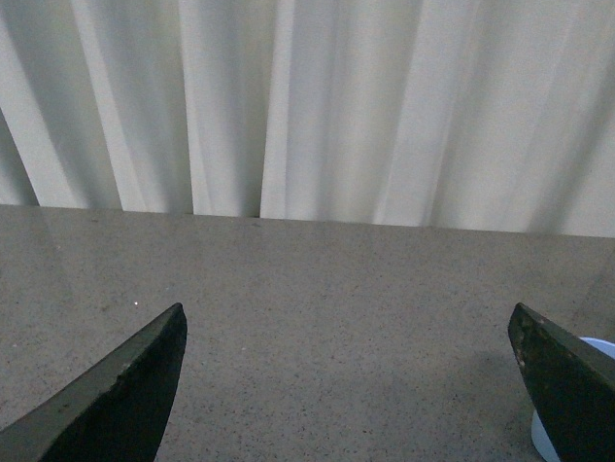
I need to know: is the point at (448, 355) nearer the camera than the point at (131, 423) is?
No
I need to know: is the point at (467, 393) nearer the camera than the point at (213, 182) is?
Yes
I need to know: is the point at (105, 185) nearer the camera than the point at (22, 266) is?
No
